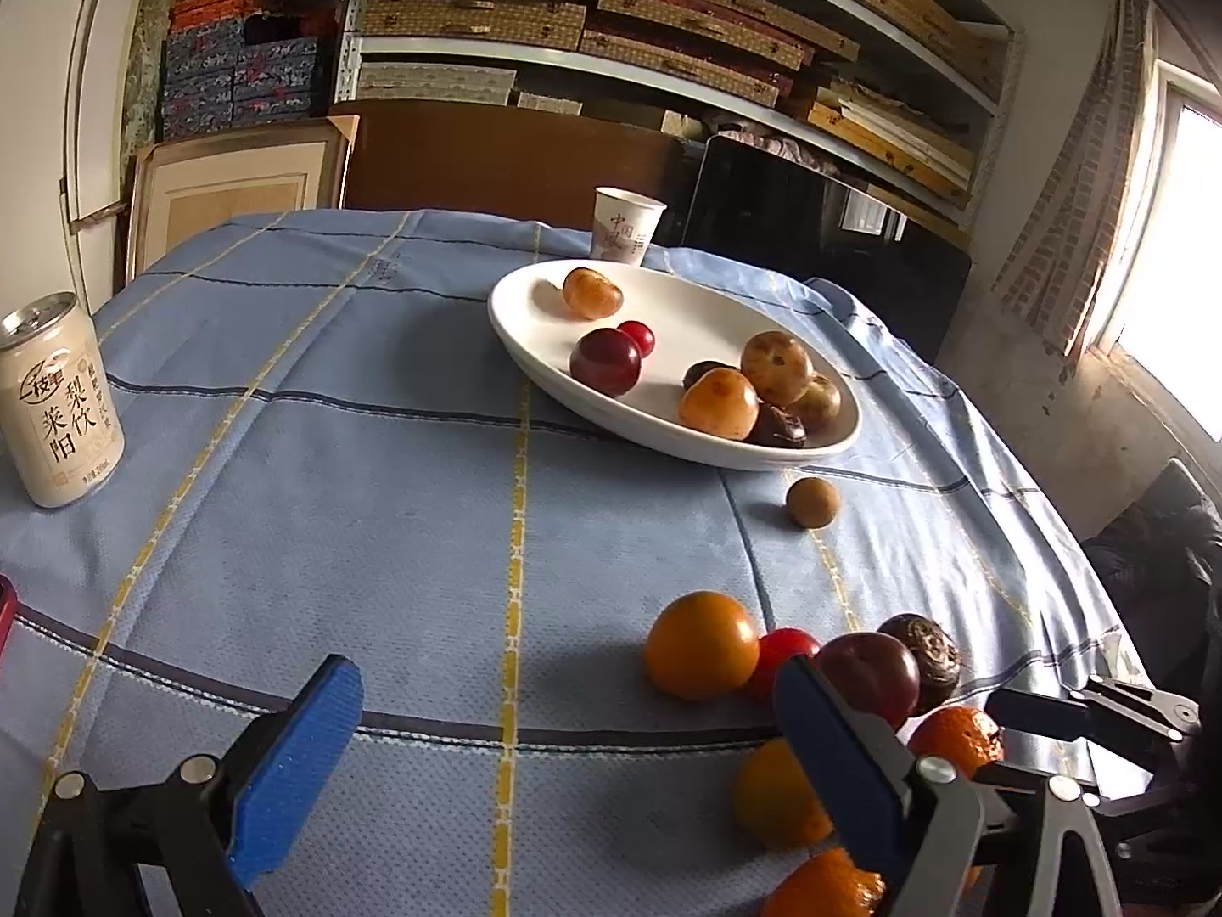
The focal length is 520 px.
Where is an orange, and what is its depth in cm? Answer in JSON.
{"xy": [703, 638], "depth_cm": 16.0}
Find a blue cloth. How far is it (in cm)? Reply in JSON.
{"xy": [341, 469], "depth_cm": 22.2}
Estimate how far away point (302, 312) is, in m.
0.321
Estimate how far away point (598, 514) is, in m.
0.234
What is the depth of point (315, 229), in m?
0.466
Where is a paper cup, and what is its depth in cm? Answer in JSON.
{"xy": [624, 216], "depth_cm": 45.0}
